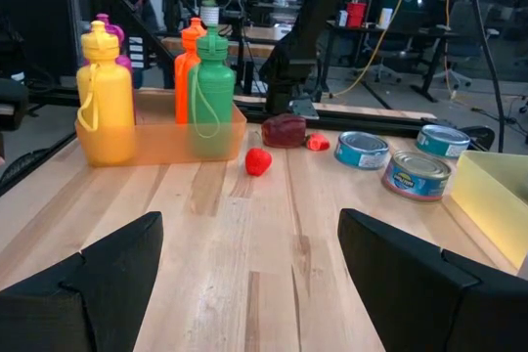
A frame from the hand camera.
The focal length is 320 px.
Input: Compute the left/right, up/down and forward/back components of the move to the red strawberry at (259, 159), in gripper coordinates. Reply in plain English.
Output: The TCP reaches the red strawberry at (259, 159) after a tool-frame translation of 3.5cm to the right, 9.4cm down and 35.7cm forward.
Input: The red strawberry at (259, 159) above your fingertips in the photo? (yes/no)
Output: Yes.
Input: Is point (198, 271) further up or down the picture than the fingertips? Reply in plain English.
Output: Point (198, 271) is further down in the picture.
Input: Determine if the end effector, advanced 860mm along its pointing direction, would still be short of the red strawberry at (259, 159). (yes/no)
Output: no
